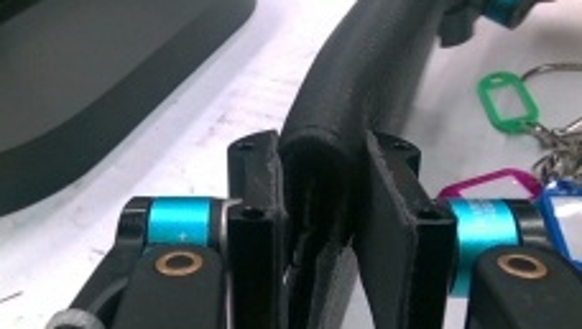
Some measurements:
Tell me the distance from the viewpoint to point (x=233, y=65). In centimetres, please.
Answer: 30.9
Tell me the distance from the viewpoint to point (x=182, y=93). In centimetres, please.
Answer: 28.7
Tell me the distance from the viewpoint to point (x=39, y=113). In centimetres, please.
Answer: 27.1
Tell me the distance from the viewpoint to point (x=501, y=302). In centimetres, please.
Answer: 6.7
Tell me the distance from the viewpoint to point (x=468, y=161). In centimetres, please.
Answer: 25.4
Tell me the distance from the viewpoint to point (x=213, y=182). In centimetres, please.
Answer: 23.7
